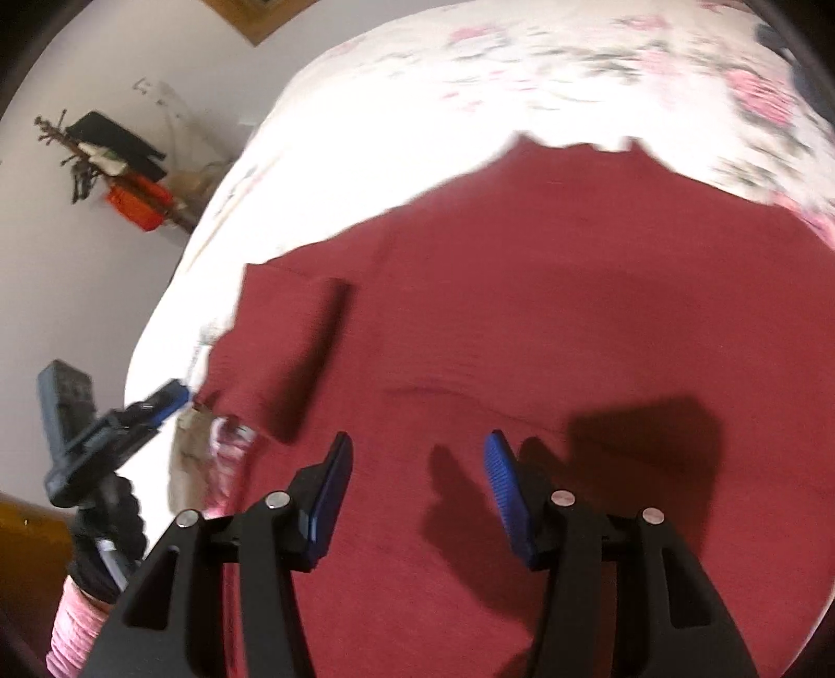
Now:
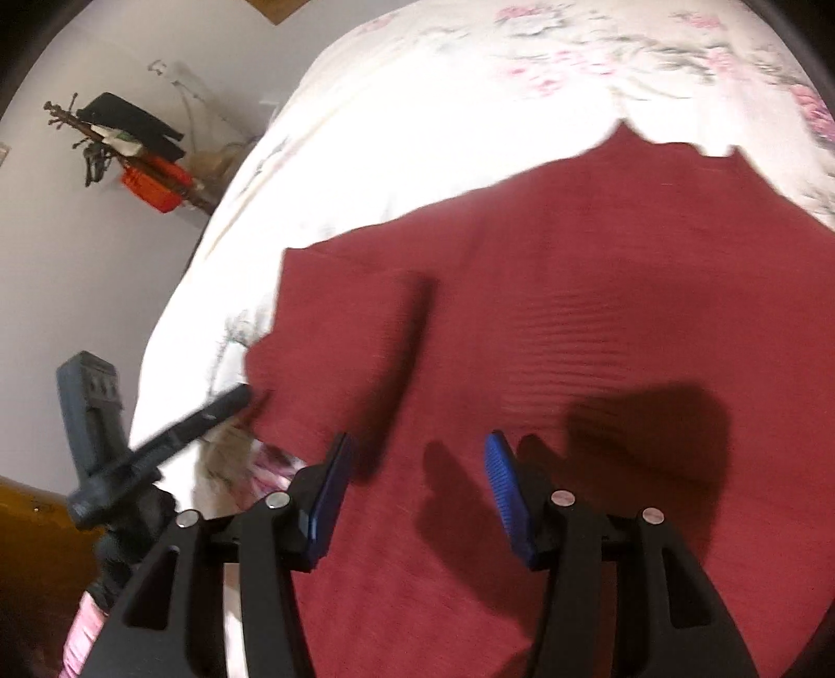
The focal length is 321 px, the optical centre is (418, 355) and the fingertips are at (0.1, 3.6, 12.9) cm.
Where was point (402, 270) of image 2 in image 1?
[327, 277]
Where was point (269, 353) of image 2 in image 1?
[229, 348]
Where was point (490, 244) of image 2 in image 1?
[398, 252]
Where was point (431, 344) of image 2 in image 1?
[344, 333]
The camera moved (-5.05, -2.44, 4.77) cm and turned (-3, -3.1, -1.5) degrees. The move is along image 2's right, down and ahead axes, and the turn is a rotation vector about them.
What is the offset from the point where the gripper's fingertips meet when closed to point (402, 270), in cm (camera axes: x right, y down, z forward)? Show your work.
Match in image 1: (327, 277)
Lens distortion: too large to triangulate
Estimated depth ≈ 21.3 cm
Right of the camera ≈ -1.1 cm
Down from the camera ≈ -5.8 cm
Offset = (right, down, depth) - fingertips = (-1.1, -5.8, 21.3) - (0.1, 3.6, 12.9) = (-1.2, -9.4, 8.4) cm
If I closed now, would that point be between the fingertips? no
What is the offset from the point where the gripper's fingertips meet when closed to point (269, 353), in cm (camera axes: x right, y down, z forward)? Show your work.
Match in image 1: (229, 348)
Lens distortion: too large to triangulate
Estimated depth ≈ 23.1 cm
Right of the camera ≈ -11.6 cm
Down from the camera ≈ -0.1 cm
Offset = (right, down, depth) - fingertips = (-11.6, -0.1, 23.1) - (0.1, 3.6, 12.9) = (-11.7, -3.7, 10.2) cm
If I closed now, would that point be between the fingertips? no
